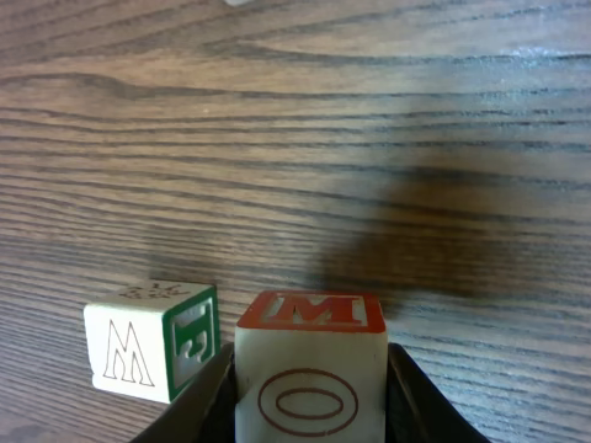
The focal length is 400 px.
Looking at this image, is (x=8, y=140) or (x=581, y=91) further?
(x=8, y=140)

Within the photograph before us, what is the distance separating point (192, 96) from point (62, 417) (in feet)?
0.519

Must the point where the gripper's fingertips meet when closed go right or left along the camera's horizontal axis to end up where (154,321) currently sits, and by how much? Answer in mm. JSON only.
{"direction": "left", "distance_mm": 44}

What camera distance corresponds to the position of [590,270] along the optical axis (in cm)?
10.2

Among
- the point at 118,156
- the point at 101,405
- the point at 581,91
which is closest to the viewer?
the point at 581,91

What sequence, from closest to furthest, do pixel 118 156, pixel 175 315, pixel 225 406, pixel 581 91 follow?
pixel 225 406, pixel 581 91, pixel 175 315, pixel 118 156

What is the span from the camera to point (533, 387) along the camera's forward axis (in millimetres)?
111

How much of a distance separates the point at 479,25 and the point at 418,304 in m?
0.079

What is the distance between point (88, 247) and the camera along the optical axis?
163 mm

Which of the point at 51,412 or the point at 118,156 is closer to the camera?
the point at 118,156

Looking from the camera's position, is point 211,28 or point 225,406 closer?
point 225,406

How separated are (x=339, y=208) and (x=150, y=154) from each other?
0.237ft

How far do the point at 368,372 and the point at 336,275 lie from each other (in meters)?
0.050

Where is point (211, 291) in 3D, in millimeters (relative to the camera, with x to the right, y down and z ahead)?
(-29, 24, 141)

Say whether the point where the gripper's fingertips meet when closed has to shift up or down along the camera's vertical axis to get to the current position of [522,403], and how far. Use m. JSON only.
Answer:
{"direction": "down", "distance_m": 0.018}

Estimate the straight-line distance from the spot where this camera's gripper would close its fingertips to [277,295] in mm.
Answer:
19

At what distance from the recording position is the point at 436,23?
4.18 inches

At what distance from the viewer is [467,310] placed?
114 mm

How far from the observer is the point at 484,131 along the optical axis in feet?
0.347

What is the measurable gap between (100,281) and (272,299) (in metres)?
0.097

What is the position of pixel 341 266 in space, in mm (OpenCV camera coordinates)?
(15, 14, 126)

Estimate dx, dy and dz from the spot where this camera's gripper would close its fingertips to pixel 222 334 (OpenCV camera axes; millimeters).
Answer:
(-29, 6, 51)

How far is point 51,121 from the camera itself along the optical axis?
0.161 m

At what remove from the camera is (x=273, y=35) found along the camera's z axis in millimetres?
123

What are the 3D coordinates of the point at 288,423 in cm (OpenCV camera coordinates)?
(-0.1, 4.1, 8.1)

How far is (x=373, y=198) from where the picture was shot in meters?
0.119

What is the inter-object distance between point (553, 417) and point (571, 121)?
8.2cm
